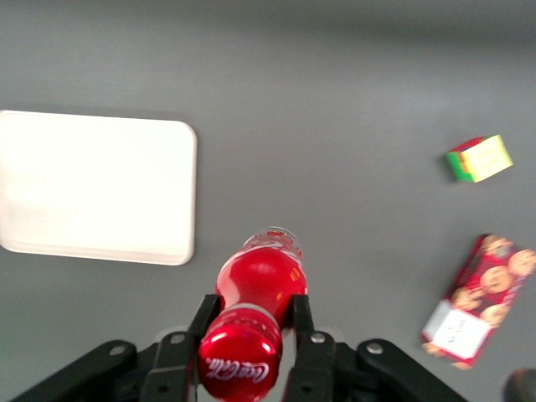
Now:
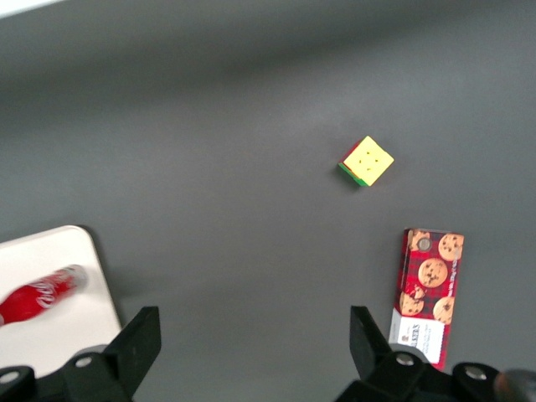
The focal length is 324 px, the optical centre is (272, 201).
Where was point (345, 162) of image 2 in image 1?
[463, 152]
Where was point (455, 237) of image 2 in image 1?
[533, 254]
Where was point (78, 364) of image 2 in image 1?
on the gripper
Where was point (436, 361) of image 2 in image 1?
[470, 356]
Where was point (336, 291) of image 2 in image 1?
[398, 266]
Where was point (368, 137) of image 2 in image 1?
[497, 136]
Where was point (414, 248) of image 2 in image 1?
[489, 253]
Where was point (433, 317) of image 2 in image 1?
[482, 318]
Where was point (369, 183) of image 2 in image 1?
[476, 180]
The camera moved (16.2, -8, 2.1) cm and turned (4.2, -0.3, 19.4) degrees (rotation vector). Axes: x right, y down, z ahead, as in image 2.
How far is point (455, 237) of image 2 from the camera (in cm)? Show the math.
Same point in image 1: (533, 254)
Lens distortion: small
With the camera's turn undone = (533, 254) rotated by (-4.2, 0.3, -19.4) degrees = (544, 187)
Parallax in x = 544 - 455 = 89 px
Pixels from centre = 544 - 272 = 272 px
Depth = (focal length * move right - pixels from centre * move ahead) / parallax = (324 * 16.2 - 272 * 2.1) / 89 = (5248.8 - 571.2) / 89 = 4677.6 / 89 = 52.6 cm
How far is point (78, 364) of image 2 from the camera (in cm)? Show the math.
Same point in image 1: it moves with the camera, so can't triangulate
Estimated depth ≈ 9.6 cm
